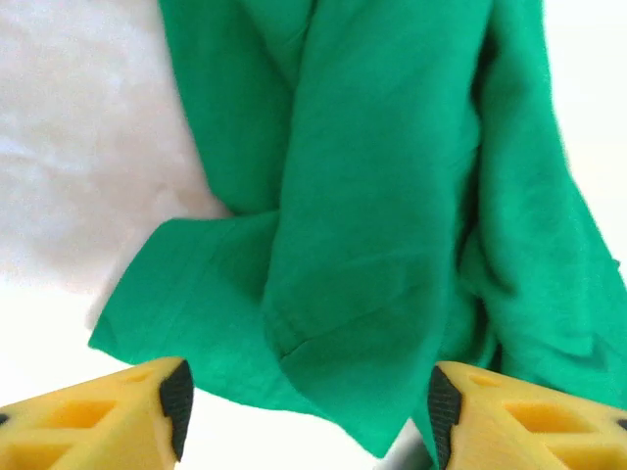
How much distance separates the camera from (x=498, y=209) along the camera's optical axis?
125 mm

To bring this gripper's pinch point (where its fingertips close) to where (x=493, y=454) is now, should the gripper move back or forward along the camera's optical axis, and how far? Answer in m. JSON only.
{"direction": "back", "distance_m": 0.030}

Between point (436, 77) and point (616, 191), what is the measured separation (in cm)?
18.8

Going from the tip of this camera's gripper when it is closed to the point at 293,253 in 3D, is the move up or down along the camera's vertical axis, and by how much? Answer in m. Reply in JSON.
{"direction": "up", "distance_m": 0.030}

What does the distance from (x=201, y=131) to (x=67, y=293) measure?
6.9 centimetres

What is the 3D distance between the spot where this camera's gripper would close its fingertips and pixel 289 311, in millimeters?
18

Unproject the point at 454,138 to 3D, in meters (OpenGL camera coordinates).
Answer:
(0.041, 0.028, -0.107)

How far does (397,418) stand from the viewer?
113 mm

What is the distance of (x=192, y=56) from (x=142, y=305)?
85 millimetres

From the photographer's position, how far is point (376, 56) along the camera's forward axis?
4.19 inches

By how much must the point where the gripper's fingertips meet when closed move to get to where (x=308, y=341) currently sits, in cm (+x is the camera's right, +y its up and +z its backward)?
(-0.1, 0.7, -0.7)

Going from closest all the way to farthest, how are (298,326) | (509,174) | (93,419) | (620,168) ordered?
(93,419) < (298,326) < (509,174) < (620,168)

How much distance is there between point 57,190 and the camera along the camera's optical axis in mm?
121

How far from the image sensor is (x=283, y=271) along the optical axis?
104mm

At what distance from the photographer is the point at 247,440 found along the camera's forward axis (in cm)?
14.7

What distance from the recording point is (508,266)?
121mm

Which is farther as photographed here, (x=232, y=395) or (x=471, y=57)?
(x=232, y=395)

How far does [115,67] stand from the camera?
4.95 inches

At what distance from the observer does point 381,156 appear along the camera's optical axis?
0.337 ft

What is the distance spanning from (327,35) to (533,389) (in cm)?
10.6

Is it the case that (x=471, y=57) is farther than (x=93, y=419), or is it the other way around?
(x=471, y=57)

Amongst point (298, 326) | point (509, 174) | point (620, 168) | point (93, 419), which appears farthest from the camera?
point (620, 168)

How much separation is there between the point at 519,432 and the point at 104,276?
0.401 feet

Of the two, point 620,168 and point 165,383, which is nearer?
point 165,383

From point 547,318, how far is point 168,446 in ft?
0.37

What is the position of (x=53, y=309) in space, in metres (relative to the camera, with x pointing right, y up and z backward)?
(-0.081, -0.023, -0.122)

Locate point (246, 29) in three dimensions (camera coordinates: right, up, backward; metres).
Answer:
(-0.021, 0.071, -0.131)
